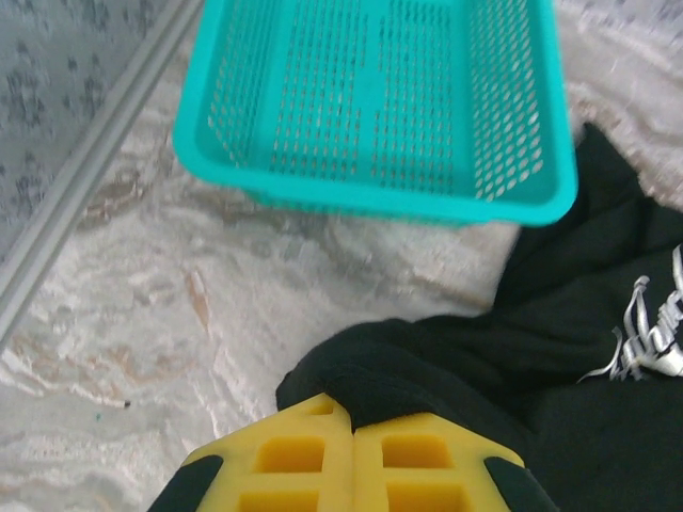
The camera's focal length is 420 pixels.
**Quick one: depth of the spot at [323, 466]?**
6.2 cm.

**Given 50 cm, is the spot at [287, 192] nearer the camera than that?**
Yep.

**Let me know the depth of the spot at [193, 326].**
32.0 cm.

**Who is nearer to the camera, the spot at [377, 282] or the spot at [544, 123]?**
The spot at [544, 123].

